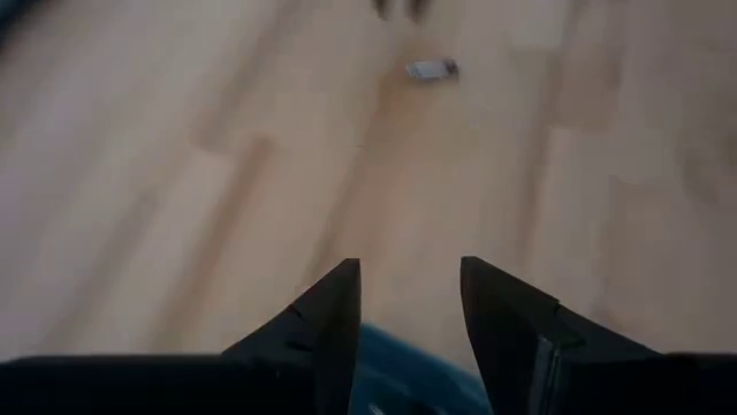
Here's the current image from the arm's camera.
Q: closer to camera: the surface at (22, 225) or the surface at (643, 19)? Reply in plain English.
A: For the surface at (22, 225) versus the surface at (643, 19), closer to the camera is the surface at (22, 225).
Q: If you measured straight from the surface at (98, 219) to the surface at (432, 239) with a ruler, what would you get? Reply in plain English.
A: A string stretched from the surface at (98, 219) to the surface at (432, 239) would measure 25.4 cm.
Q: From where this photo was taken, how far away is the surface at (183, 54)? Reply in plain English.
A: The distance between the lens and the surface at (183, 54) is 34.8 cm.
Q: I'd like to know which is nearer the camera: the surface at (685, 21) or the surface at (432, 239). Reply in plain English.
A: The nearer to the camera, of the surface at (685, 21) and the surface at (432, 239), is the surface at (432, 239).
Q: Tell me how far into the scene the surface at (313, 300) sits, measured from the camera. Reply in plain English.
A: The estimated depth of the surface at (313, 300) from the camera is 7.8 cm.
